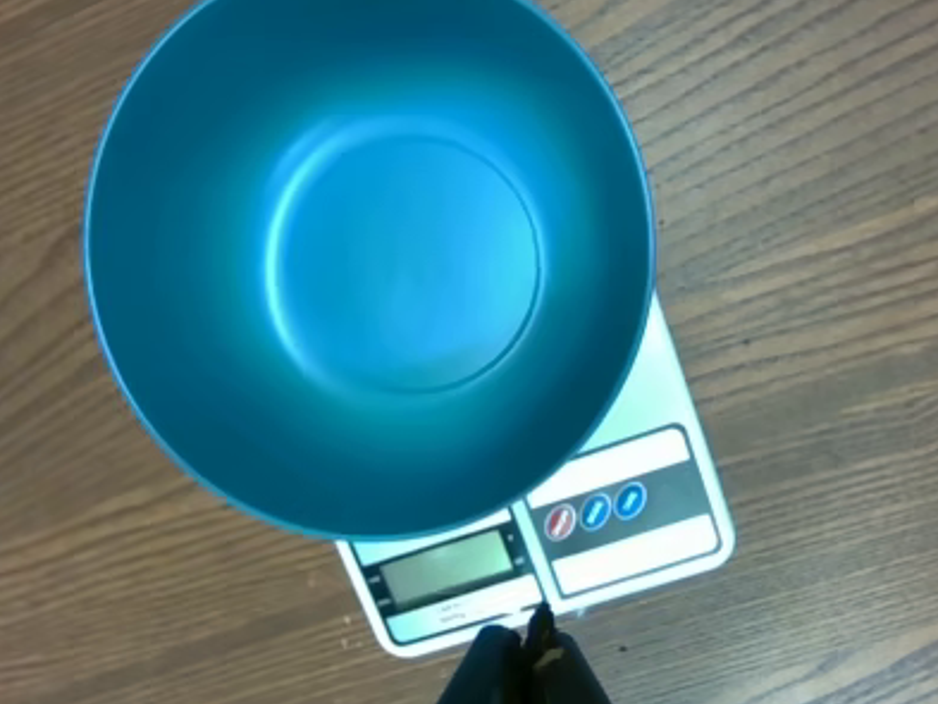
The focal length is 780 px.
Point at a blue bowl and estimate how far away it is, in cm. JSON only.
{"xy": [371, 213], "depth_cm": 28.1}
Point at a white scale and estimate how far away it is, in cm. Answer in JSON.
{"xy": [619, 530], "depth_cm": 30.5}
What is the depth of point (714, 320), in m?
0.311
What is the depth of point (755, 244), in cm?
30.6
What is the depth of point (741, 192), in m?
0.305
